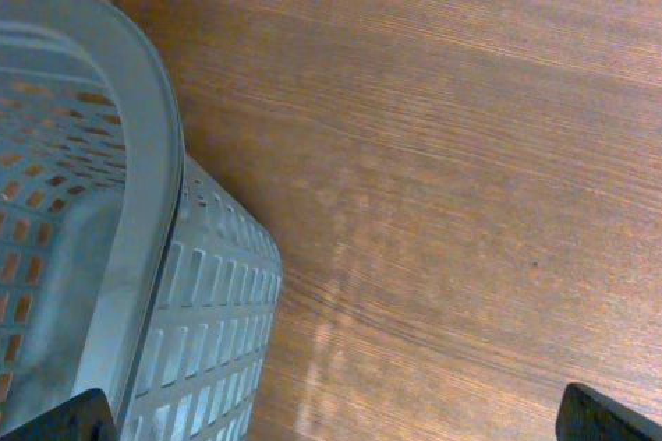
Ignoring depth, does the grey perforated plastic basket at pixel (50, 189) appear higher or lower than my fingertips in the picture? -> higher
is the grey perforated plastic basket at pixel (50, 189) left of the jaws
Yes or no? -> yes
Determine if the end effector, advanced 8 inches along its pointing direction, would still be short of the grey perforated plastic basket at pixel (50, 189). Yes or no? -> yes
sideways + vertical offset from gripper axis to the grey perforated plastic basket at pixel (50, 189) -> left: 10.3 inches, down: 2.2 inches
